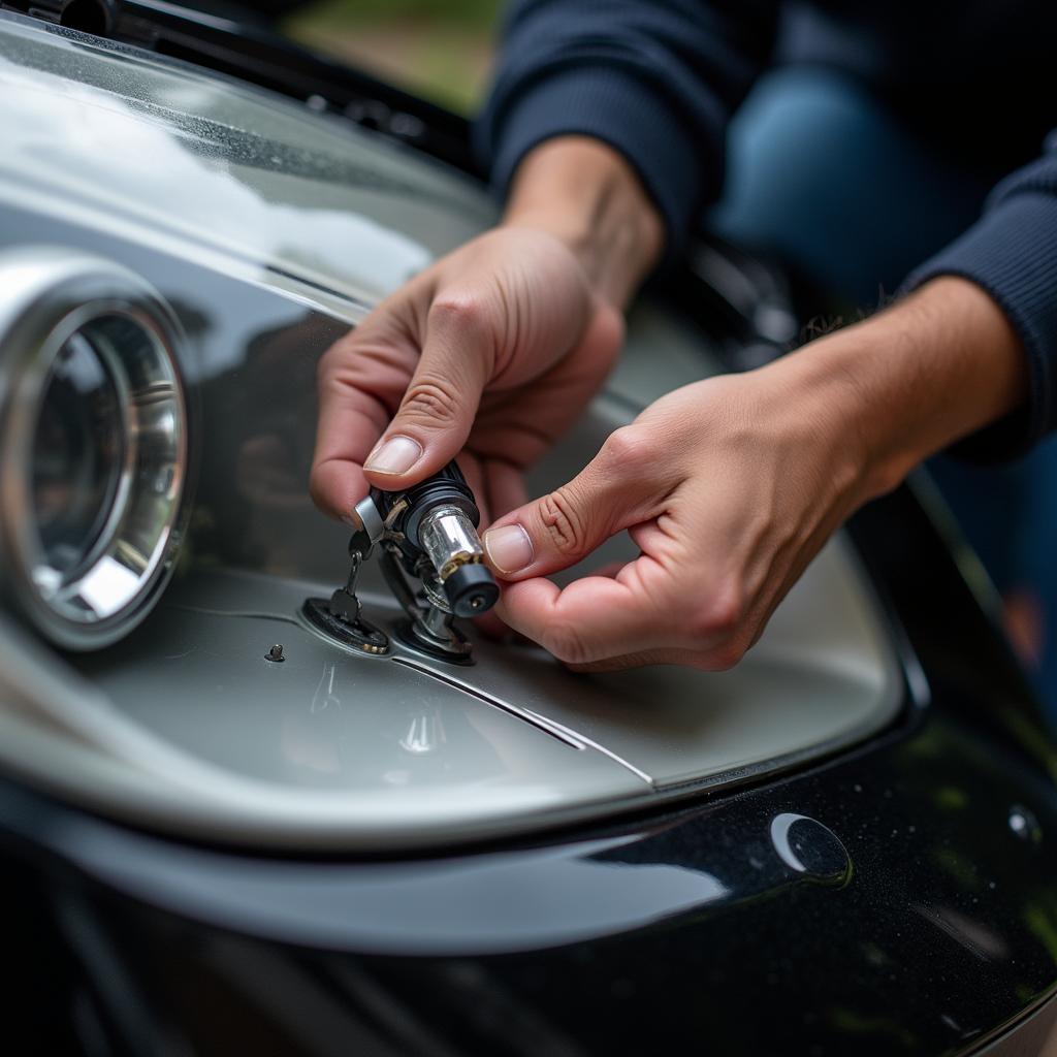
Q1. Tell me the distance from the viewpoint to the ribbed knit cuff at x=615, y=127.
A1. 58 cm.

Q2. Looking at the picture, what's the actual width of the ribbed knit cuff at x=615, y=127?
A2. That'd be about 8 cm.

